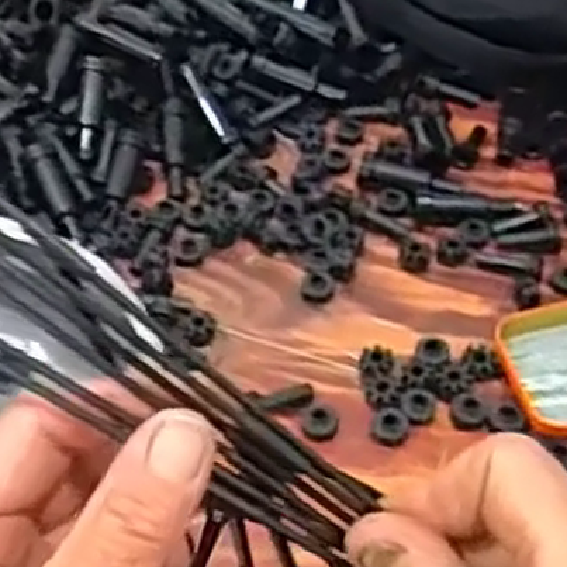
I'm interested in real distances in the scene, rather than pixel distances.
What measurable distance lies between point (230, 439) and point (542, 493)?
0.078 meters

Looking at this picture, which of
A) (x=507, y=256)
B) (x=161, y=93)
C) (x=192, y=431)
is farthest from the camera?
(x=161, y=93)

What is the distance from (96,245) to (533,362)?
26.7 centimetres

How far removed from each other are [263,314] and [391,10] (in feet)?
0.863

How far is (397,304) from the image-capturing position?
0.649 meters

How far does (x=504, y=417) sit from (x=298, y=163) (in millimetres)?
231

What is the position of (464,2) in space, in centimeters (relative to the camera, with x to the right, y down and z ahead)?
(12.6, -19.6, 77.6)

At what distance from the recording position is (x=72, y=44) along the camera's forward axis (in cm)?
75.0

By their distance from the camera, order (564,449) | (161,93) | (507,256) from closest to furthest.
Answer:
(564,449)
(507,256)
(161,93)

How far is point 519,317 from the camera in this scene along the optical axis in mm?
623

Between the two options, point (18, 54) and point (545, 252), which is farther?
point (18, 54)

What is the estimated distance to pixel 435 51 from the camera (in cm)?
78.8

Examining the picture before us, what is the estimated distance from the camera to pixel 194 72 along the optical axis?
74.7 cm

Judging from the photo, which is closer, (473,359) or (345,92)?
(473,359)

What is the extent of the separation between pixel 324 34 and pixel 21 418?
53.9 cm

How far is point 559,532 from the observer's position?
260 millimetres

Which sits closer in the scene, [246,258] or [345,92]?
[246,258]

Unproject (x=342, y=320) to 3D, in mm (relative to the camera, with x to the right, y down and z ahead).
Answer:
(34, 21, 639)

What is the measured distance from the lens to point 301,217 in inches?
27.03

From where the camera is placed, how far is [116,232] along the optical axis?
26.92 inches

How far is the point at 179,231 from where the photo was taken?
685mm

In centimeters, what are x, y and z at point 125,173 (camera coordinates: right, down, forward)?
(-9.9, -6.9, 70.8)

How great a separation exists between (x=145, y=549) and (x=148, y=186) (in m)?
0.468
